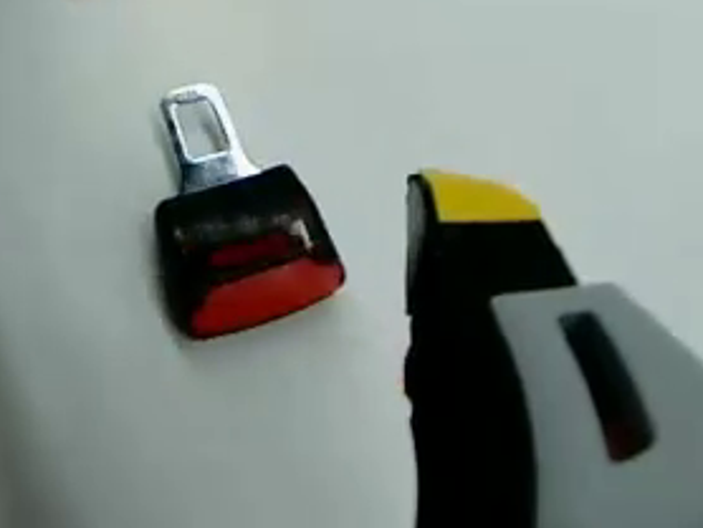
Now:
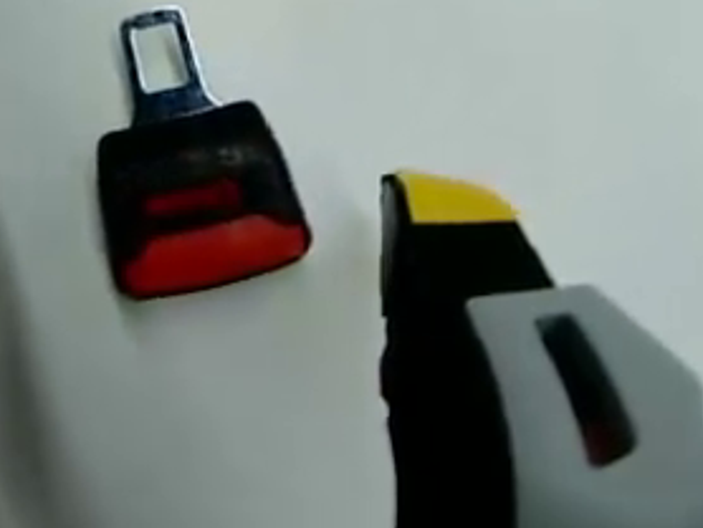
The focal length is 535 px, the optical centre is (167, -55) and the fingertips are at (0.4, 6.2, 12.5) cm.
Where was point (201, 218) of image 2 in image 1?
[250, 267]
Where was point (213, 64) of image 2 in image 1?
[243, 132]
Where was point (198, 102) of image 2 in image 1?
[239, 168]
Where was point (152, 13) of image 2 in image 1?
[188, 91]
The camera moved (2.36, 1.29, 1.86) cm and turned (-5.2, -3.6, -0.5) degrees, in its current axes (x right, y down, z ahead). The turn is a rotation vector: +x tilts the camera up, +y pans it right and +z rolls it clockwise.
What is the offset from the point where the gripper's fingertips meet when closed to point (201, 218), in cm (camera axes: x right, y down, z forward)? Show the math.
Match in image 1: (250, 267)
Lens distortion: too large to triangulate
Depth by eye ≈ 11.2 cm
Right of the camera ≈ 0.8 cm
Down from the camera ≈ 6.3 cm
Offset = (right, down, depth) - fingertips = (0.8, 6.3, 11.2) - (0.4, 6.2, 12.5) = (0.4, 0.1, -1.3) cm
Between the fingers? yes
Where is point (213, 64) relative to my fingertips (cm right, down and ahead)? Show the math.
Match in image 1: (243, 132)
Lens distortion: small
Corrected for the turn = (243, 132) rotated by (5.2, 3.6, 0.5) degrees = (274, 81)
Disparity in x = 274 - 213 = 61 px
Pixels from centre = 274 - 167 = 107 px
Depth = (focal length × move right - pixels from centre × move ahead) / disparity = (535 × 2.36 - 107 × 1.86) / 61 = (1262.6 - 199.02) / 61 = 1063.58 / 61 = 17.4 cm
Right of the camera = (x - centre x) × depth / focal length = (213 - 167) × 17.4 / 535 = 1.5 cm
Down from the camera = (y - centre y) × depth / focal length = (64 - (-55)) × 17.4 / 535 = 3.9 cm
Offset = (right, down, depth) - fingertips = (1.5, 3.9, 17.4) - (0.4, 6.2, 12.5) = (1.1, -2.3, 4.9) cm
Between the fingers? no
